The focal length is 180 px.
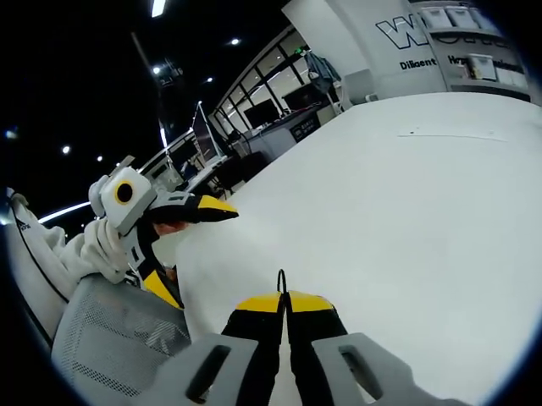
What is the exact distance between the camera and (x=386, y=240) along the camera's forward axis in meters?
0.17

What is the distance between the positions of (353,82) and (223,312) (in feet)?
8.09

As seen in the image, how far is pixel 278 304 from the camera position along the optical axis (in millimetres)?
84

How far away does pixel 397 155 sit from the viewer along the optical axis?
11.18 inches

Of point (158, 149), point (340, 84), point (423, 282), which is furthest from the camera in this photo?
point (158, 149)

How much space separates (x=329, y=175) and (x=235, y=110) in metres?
5.15

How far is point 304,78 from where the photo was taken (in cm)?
277.8

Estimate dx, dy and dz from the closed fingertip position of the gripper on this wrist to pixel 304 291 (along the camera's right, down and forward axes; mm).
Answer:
(23, 29, 54)

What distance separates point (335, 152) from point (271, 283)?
1.220ft

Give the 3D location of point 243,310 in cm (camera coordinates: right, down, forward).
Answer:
(-1.7, 5.1, 7.6)

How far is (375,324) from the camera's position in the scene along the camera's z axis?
111mm

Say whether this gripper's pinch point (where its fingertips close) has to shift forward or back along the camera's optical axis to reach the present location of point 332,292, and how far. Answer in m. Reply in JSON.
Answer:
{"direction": "forward", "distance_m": 0.036}

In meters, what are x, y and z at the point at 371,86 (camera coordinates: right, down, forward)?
(1.093, -1.440, 1.564)

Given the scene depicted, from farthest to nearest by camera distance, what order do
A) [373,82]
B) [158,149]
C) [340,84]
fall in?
[158,149], [340,84], [373,82]

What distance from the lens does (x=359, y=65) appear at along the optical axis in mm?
1491

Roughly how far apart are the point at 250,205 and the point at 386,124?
0.47 meters

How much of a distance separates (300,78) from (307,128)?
5.815ft

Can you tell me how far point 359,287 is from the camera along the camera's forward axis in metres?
0.15

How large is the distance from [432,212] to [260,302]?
20.9 centimetres

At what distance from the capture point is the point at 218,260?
1.043 feet

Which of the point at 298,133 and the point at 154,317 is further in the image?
the point at 298,133

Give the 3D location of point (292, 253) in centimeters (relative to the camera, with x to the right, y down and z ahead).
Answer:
(1.8, 6.2, 23.9)

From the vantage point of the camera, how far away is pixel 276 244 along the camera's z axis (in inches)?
10.68

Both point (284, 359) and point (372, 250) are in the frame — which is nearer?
point (284, 359)

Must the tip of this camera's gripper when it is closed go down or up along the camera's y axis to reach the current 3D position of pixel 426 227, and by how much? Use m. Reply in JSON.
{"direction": "up", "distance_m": 0.039}

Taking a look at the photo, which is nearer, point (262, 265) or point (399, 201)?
point (399, 201)

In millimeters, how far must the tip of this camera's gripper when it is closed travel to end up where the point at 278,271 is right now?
101
